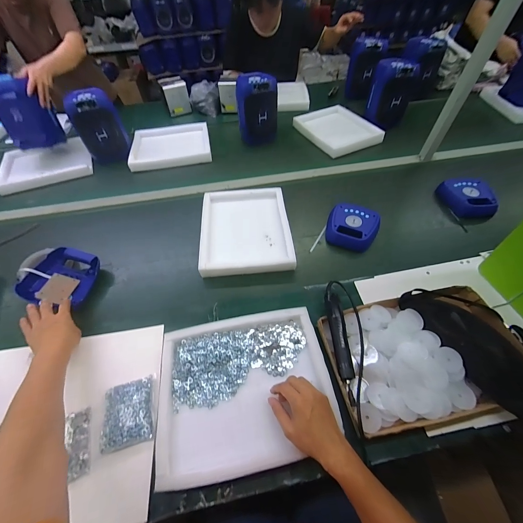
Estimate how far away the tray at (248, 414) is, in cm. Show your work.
Edge pixels: (157, 420), (342, 421)
Physical size across the view ≈ 39.6 cm
Size in the image = √((342 − 157)² + (421 − 420)²) = 185 px
Focal length ≈ 250 px
Depth = focal length × physical size / size in the image = 250 × 39.6 / 185 = 53.5 cm
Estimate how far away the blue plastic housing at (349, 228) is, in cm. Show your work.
Edge pixels: (327, 220), (377, 234)
Physical size across the view ≈ 16.4 cm
Size in the image = √((377 − 327)² + (234 − 220)²) = 52 px
Depth = focal length × physical size / size in the image = 250 × 16.4 / 52 = 78.8 cm
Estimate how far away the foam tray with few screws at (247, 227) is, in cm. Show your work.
Edge pixels: (199, 247), (294, 247)
Physical size across the view ≈ 31.3 cm
Size in the image = 294 − 199 = 95 px
Depth = focal length × physical size / size in the image = 250 × 31.3 / 95 = 82.4 cm
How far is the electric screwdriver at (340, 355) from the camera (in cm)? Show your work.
Edge pixels: (330, 291), (353, 406)
Physical size across the view ≈ 26.4 cm
Size in the image = √((353 − 330)² + (406 − 291)²) = 117 px
Depth = focal length × physical size / size in the image = 250 × 26.4 / 117 = 56.4 cm
